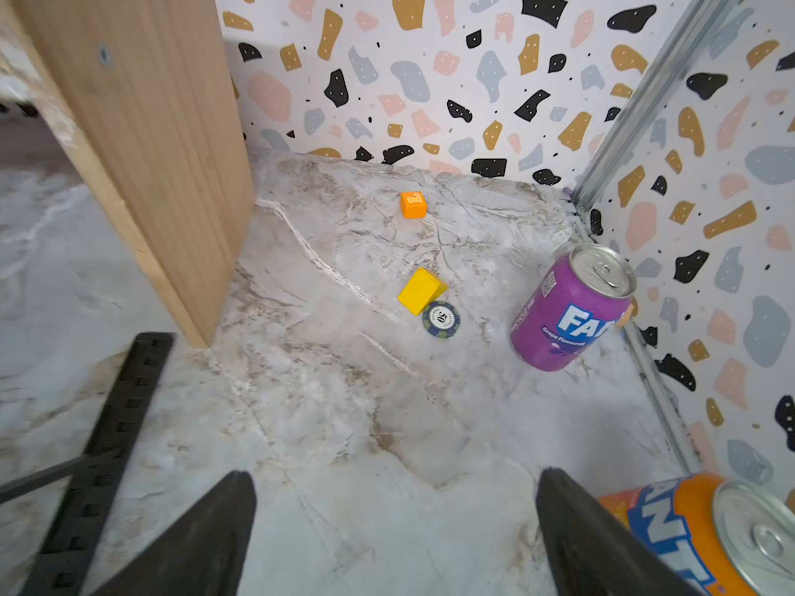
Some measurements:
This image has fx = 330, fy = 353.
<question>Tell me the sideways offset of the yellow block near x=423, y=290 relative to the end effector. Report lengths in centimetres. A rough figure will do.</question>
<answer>right 2 centimeters</answer>
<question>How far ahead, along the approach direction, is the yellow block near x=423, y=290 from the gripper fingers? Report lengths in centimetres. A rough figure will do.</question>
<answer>26 centimeters</answer>
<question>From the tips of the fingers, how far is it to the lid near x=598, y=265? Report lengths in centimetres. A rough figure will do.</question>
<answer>25 centimeters</answer>
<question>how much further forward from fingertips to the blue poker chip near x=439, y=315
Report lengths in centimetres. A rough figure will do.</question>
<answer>25 centimeters</answer>
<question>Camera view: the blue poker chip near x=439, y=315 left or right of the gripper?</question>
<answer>right</answer>
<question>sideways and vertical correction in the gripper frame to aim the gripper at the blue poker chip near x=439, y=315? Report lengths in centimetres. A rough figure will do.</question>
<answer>right 4 centimeters; down 9 centimeters</answer>
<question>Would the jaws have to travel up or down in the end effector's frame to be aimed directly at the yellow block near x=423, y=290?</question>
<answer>down</answer>
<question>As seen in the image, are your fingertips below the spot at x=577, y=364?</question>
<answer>yes</answer>
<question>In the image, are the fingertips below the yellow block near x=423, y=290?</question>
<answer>yes</answer>
